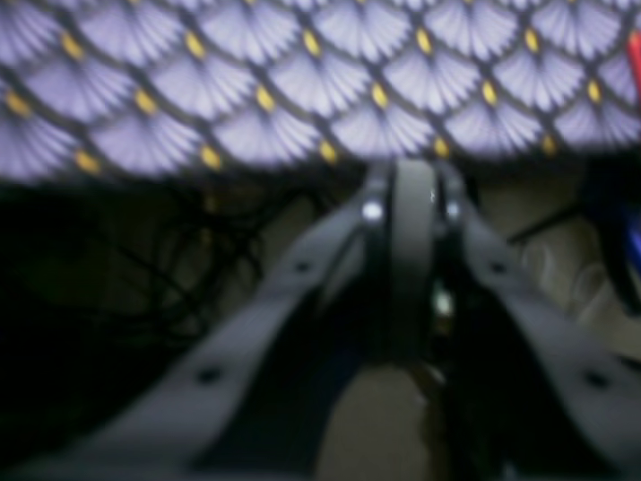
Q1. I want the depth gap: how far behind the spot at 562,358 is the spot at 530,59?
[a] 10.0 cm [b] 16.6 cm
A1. [a]

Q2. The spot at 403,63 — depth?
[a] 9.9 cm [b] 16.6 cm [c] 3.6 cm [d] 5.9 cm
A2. [b]

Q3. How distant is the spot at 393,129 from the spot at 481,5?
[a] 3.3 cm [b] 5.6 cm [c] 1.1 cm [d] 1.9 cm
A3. [b]

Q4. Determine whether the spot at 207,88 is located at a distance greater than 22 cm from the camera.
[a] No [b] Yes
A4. [a]

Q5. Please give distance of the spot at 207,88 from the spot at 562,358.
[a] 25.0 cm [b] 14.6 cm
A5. [b]

